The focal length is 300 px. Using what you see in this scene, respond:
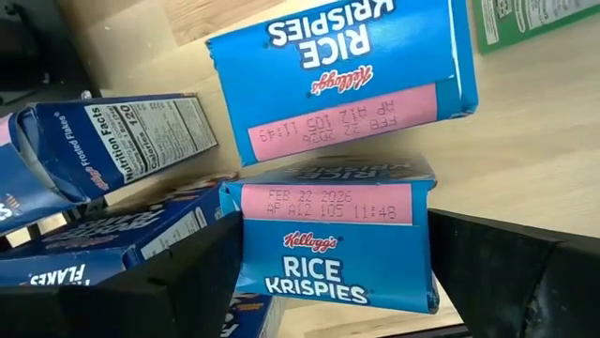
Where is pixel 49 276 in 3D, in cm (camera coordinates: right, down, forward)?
(-10.5, 4.3, 12.4)

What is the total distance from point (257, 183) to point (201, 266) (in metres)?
0.04

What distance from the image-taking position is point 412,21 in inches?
3.14

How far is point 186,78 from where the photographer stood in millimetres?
266

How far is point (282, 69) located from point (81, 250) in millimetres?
111

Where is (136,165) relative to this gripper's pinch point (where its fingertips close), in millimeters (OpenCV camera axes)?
(-88, -22, 32)

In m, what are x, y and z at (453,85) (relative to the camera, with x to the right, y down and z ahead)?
(0.041, -0.023, 0.083)

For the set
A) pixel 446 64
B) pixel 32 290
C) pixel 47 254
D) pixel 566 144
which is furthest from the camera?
pixel 566 144

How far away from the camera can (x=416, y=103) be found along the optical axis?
8.5 cm

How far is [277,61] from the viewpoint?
0.09m

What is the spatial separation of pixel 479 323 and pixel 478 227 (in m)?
0.02

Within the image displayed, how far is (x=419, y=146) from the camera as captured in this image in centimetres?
21.4

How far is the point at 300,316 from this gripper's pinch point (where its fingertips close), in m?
0.24

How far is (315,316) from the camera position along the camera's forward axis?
1.008ft

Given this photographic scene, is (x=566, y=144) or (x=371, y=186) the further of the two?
(x=566, y=144)

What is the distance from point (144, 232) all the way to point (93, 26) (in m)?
0.24

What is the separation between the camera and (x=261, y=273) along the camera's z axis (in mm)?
105

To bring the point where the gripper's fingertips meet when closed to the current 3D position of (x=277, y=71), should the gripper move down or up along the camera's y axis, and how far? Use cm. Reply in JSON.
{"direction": "up", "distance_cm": 4.8}

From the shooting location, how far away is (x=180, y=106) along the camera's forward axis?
7.63 inches

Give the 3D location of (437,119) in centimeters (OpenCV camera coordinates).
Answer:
(3.9, -1.5, 8.7)

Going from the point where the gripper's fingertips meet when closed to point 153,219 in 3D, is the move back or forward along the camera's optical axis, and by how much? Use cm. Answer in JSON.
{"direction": "forward", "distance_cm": 4.2}

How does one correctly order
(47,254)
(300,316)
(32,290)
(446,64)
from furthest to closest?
(300,316)
(47,254)
(446,64)
(32,290)

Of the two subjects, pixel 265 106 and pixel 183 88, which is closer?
pixel 265 106

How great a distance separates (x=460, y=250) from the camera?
8.2 cm

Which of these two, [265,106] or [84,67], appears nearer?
[265,106]

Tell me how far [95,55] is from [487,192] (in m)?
0.35
